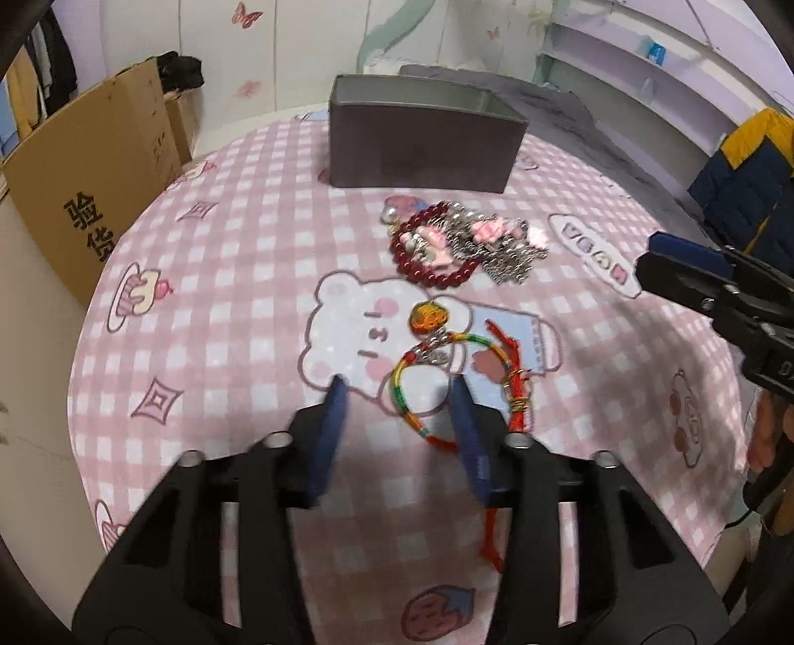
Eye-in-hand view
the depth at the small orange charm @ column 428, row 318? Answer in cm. Looks like 14.7 centimetres.
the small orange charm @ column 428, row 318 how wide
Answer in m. That'd be about 0.019 metres.
